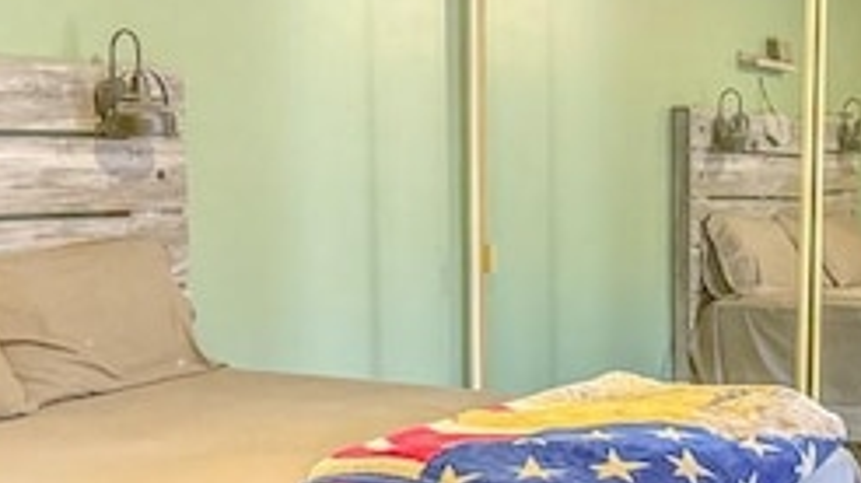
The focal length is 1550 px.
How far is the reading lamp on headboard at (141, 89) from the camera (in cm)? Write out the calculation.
Endpoints: (131, 28), (131, 138)
Actual span ~ 27.2 cm
Apparent span = 138 - 28 = 110 px
Distance = focal length * actual span / apparent span = 1550 * 27.2 / 110 = 383.3 cm
